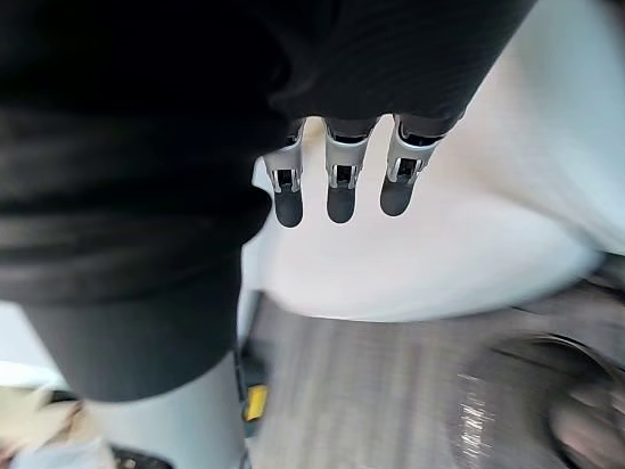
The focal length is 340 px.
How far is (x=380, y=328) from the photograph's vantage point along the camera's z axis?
1024mm

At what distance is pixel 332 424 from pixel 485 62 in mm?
1179

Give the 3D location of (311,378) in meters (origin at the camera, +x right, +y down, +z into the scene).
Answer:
(-0.004, 0.536, 1.259)

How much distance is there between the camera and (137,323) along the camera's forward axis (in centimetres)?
5.5

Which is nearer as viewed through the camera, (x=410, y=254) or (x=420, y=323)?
(x=410, y=254)

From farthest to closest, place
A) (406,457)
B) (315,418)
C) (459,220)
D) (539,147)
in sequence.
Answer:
1. (315,418)
2. (406,457)
3. (459,220)
4. (539,147)

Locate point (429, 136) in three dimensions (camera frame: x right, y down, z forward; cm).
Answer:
(3.7, -3.1, 10.9)

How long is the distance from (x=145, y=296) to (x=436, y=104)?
0.07 m

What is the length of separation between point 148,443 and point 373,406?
39.57 inches

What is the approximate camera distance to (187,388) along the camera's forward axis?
2.36 inches

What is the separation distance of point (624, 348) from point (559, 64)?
0.47 metres

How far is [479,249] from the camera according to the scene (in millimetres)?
380

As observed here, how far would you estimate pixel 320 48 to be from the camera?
0.187ft

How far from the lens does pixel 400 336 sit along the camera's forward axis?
37.21 inches

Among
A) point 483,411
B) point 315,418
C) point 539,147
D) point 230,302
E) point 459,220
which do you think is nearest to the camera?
point 230,302

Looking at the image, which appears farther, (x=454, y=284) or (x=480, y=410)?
(x=480, y=410)

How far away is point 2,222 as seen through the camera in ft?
0.14

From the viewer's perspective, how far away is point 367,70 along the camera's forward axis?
0.06 metres

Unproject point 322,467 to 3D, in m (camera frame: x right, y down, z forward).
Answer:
(0.031, 0.718, 1.037)

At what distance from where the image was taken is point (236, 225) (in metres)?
0.06

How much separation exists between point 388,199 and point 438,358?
0.76 meters

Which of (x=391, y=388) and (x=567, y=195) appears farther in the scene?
(x=391, y=388)

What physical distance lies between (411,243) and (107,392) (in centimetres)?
42.3
